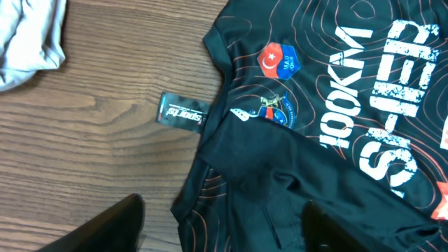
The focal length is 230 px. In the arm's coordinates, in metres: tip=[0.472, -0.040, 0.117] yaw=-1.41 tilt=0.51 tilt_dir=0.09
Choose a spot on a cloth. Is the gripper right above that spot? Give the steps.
Cloth: at (31, 17)
Spot straight below the gripper: (218, 168)
Offset right in the image ≈ -0.159 m
Offset up in the image ≈ 0.127 m
Image right, in the arm's axes = (cos(yaw), sin(yaw)) = (cos(-1.41), sin(-1.41)) = (0.160, -0.987)
Image up, in the arm's axes = (-sin(yaw), cos(yaw)) = (0.987, 0.160)
Move = offset right × image right + offset up × image up = -0.159 × (0.160, -0.987) + 0.127 × (0.987, 0.160) = (0.100, 0.177) m
Goal = tip + move = (0.472, -0.040) + (0.100, 0.177) = (0.572, 0.137) m
Distance to move = √(0.100² + 0.177²) = 0.203 m
Lined up (within 0.02 m)? 0.203 ≥ 0.02, so no
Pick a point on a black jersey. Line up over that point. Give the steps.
Black jersey: at (332, 65)
Spot straight below the gripper: (218, 168)
Offset right in the image ≈ 0.109 m
Offset up in the image ≈ 0.101 m
Image right, in the arm's axes = (cos(yaw), sin(yaw)) = (cos(-1.41), sin(-1.41)) = (0.160, -0.987)
Image up, in the arm's axes = (-sin(yaw), cos(yaw)) = (0.987, 0.160)
Move = offset right × image right + offset up × image up = 0.109 × (0.160, -0.987) + 0.101 × (0.987, 0.160) = (0.117, -0.091) m
Goal = tip + move = (0.472, -0.040) + (0.117, -0.091) = (0.589, -0.131) m
Distance to move = √(0.117² + (-0.091)²) = 0.148 m
Lined up already (within 0.02 m)? 0.148 ≥ 0.02, so no
